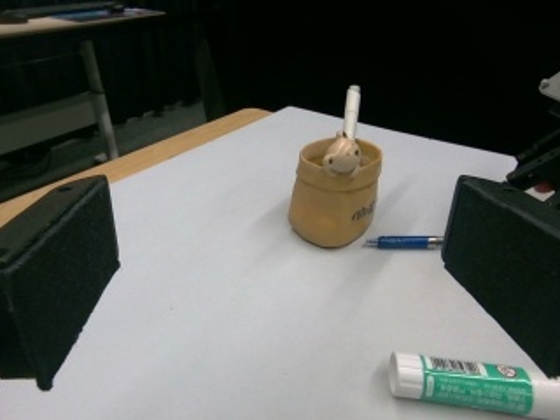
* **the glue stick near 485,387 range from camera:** 0.22 metres
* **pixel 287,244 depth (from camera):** 0.36 metres
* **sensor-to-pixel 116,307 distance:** 0.28 metres
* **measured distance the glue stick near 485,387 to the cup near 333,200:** 0.17 metres
